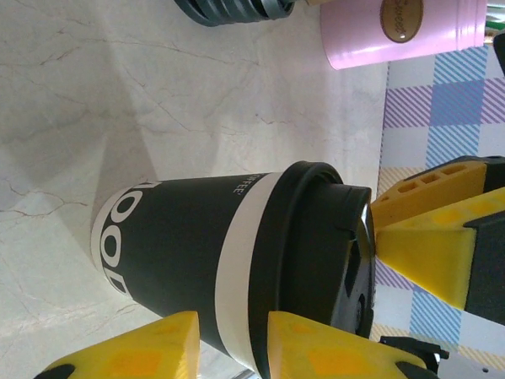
Q1. How much space is there between your fingertips and the pink cup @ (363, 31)?
A1. 382 millimeters

